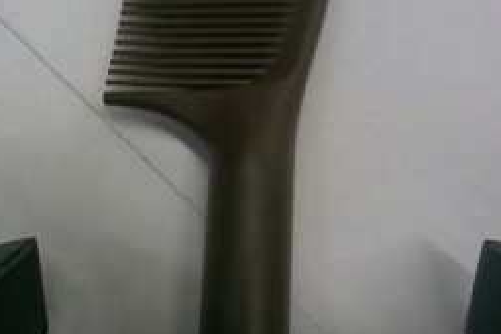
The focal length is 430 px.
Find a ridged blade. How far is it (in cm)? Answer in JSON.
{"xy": [197, 42], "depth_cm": 10.3}
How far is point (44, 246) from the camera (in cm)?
10.4
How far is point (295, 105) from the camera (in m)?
0.097
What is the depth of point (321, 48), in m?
0.108
